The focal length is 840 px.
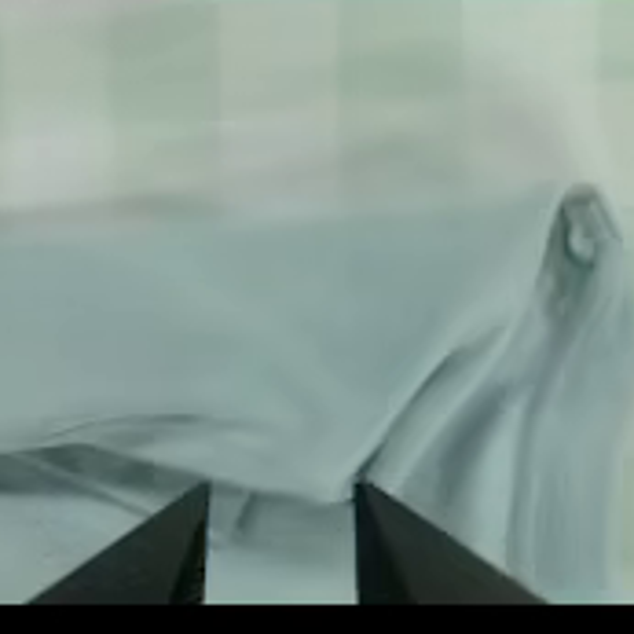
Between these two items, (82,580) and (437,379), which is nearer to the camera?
(82,580)

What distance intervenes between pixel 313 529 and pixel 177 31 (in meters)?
0.18

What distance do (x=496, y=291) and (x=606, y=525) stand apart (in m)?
0.09

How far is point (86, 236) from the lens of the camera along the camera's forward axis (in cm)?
29.9

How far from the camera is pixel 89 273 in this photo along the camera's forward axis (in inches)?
11.75

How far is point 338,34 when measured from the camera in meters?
0.29

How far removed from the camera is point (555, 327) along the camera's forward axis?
28.3cm

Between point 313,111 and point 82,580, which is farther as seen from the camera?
point 313,111

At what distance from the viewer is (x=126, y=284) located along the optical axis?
0.30 meters

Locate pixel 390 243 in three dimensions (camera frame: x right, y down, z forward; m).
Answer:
(0.025, -0.025, 0.288)

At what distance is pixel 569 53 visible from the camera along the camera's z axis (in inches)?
11.05

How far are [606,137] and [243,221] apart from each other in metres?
0.12

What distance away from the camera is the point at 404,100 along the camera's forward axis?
0.29 metres

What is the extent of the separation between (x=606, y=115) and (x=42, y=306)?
0.20 metres

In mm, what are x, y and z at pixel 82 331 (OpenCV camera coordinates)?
(-84, 5, 298)

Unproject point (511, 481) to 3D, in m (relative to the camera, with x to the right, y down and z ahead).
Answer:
(0.065, 0.056, 0.284)

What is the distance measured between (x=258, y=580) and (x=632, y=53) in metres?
0.22

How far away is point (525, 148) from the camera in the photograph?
0.28 metres

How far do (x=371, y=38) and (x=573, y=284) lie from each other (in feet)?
0.35

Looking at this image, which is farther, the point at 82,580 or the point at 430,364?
the point at 430,364

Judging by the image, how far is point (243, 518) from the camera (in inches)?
11.78
